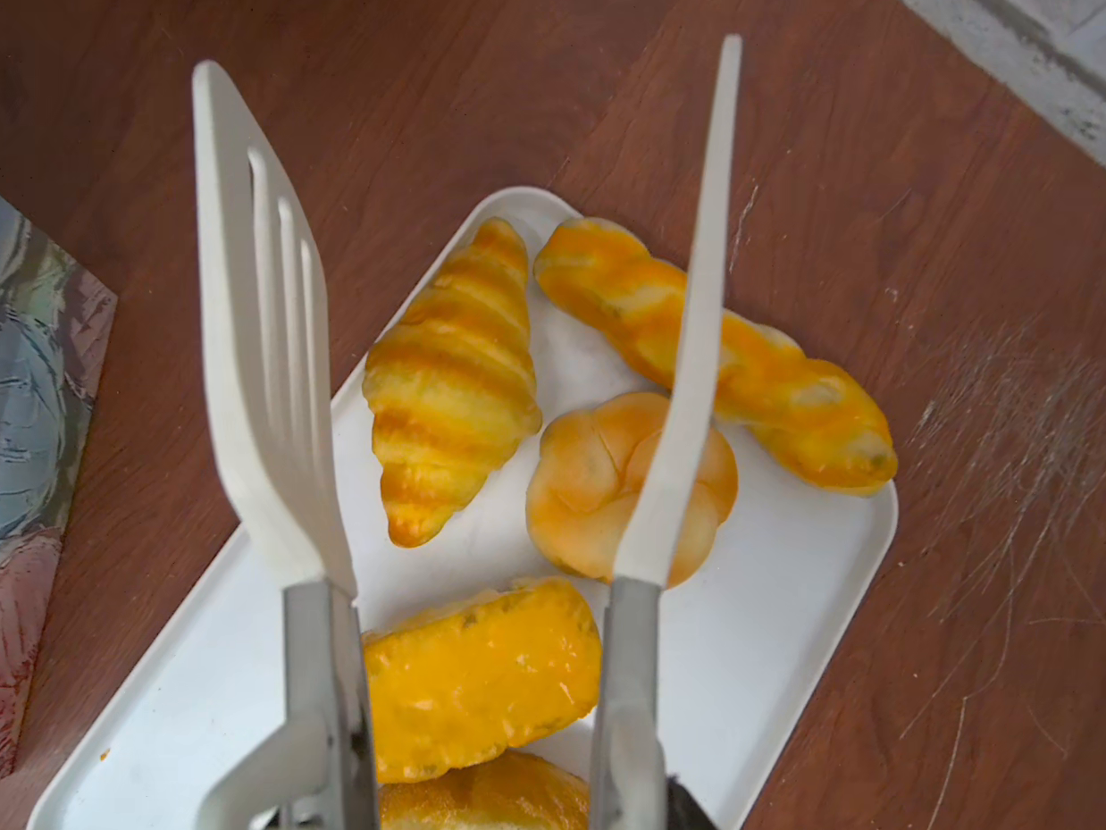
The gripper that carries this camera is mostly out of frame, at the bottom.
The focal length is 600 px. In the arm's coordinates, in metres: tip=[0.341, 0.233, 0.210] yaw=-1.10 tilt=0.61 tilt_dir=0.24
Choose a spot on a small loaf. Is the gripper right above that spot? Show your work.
Small loaf: pixel (479, 679)
Spot straight below the gripper: (436, 666)
Offset right in the picture: about 0.018 m
Offset up in the picture: about -0.005 m
Picture right, in the arm's axes = (cos(yaw), sin(yaw)) = (cos(-1.10), sin(-1.10)) = (0.454, -0.891)
Picture up, in the arm's axes = (-sin(yaw), cos(yaw)) = (0.891, 0.454)
Move = offset right * picture right + offset up * picture up = 0.018 * (0.454, -0.891) + (-0.005) * (0.891, 0.454) = (0.004, -0.018) m
Target = tip + move = (0.341, 0.233) + (0.004, -0.018) = (0.345, 0.215) m
Distance to move = sqrt(0.004^2 + (-0.018)^2) = 0.018 m
Lined up (within 0.02 m)? 0.018 < 0.02, so yes
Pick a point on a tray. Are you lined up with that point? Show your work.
Tray: pixel (776, 605)
Spot straight below the gripper: (436, 666)
Offset right in the picture: about 0.179 m
Offset up in the picture: about 0.020 m
Picture right, in the arm's axes = (cos(yaw), sin(yaw)) = (cos(-1.10), sin(-1.10)) = (0.454, -0.891)
Picture up, in the arm's axes = (-sin(yaw), cos(yaw)) = (0.891, 0.454)
Move = offset right * picture right + offset up * picture up = 0.179 * (0.454, -0.891) + 0.020 * (0.891, 0.454) = (0.099, -0.150) m
Target = tip + move = (0.341, 0.233) + (0.099, -0.150) = (0.440, 0.083) m
Distance to move = sqrt(0.099^2 + (-0.150)^2) = 0.180 m
Lined up (within 0.02 m)? 0.180 >= 0.02, so no
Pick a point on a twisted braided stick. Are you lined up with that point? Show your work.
Twisted braided stick: pixel (787, 390)
Spot straight below the gripper: (436, 666)
Offset right in the picture: about 0.162 m
Offset up in the picture: about 0.115 m
Picture right, in the arm's axes = (cos(yaw), sin(yaw)) = (cos(-1.10), sin(-1.10)) = (0.454, -0.891)
Picture up, in the arm's axes = (-sin(yaw), cos(yaw)) = (0.891, 0.454)
Move = offset right * picture right + offset up * picture up = 0.162 * (0.454, -0.891) + 0.115 * (0.891, 0.454) = (0.176, -0.092) m
Target = tip + move = (0.341, 0.233) + (0.176, -0.092) = (0.517, 0.141) m
Distance to move = sqrt(0.176^2 + (-0.092)^2) = 0.199 m
Lined up (within 0.02 m)? 0.199 >= 0.02, so no
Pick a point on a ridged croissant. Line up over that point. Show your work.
Ridged croissant: pixel (452, 390)
Spot straight below the gripper: (436, 666)
Offset right in the picture: about 0.004 m
Offset up in the picture: about 0.106 m
Picture right, in the arm's axes = (cos(yaw), sin(yaw)) = (cos(-1.10), sin(-1.10)) = (0.454, -0.891)
Picture up, in the arm's axes = (-sin(yaw), cos(yaw)) = (0.891, 0.454)
Move = offset right * picture right + offset up * picture up = 0.004 * (0.454, -0.891) + 0.106 * (0.891, 0.454) = (0.096, 0.045) m
Target = tip + move = (0.341, 0.233) + (0.096, 0.045) = (0.437, 0.278) m
Distance to move = sqrt(0.096^2 + 0.045^2) = 0.106 m
Lined up before the move (within 0.02 m)? 0.106 >= 0.02, so no
